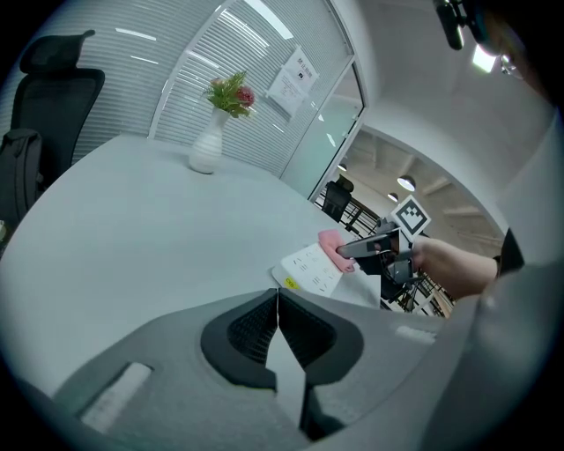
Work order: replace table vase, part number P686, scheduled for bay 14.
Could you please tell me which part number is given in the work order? The part number given in the work order is P686.
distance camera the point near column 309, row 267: 0.20m
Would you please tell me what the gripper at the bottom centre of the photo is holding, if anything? The gripper at the bottom centre is not holding anything.
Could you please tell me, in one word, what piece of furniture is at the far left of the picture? Chair
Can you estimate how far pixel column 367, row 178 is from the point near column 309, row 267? 4.37m
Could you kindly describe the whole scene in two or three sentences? This is a bright office space with a large white table, on which a white vase of flowers stands near a glass partition with blinds. On the right, a person's arm reaches in with a second gripper bearing a black-and-white square marker, next to a pink item and a white board-like object. Black office chairs are visible on the left and in the background, and an empty dark gripper is in the foreground.
